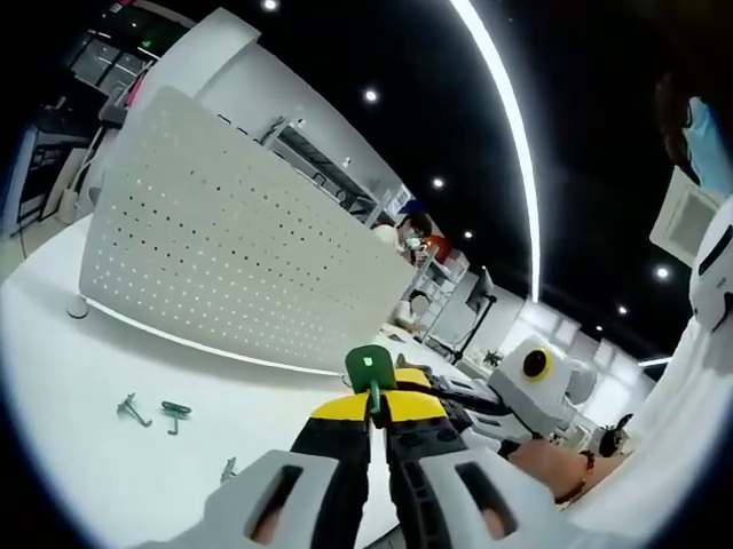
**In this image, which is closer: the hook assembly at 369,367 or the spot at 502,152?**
The hook assembly at 369,367 is closer to the camera.

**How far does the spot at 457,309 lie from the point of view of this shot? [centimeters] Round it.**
516 centimeters.

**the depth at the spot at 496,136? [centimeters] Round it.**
Maybe 206 centimeters.

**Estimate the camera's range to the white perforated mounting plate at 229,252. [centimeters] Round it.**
The white perforated mounting plate at 229,252 sits about 34 centimeters away.

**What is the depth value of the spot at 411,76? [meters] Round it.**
Looks like 1.82 meters.

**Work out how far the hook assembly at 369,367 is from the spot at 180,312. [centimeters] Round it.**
Straight line: 38 centimeters.

